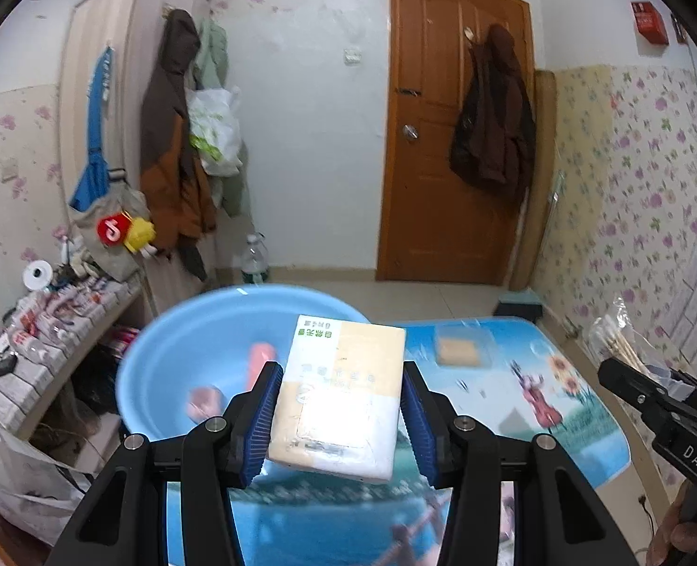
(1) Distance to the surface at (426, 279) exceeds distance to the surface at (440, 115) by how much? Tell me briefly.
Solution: Roughly 0.46 m.
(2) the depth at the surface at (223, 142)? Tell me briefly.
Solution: Depth: 0.93 m.
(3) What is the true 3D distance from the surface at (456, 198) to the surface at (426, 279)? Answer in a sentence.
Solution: They're about 0.54 m apart.
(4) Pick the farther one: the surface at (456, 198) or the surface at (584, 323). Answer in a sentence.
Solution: I'd go with the surface at (456, 198).
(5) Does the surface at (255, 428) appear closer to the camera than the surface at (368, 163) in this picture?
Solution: Yes.
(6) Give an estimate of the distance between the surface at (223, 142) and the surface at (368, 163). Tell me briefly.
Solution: Roughly 0.79 m.
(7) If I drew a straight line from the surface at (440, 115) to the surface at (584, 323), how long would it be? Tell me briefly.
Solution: 1.32 m
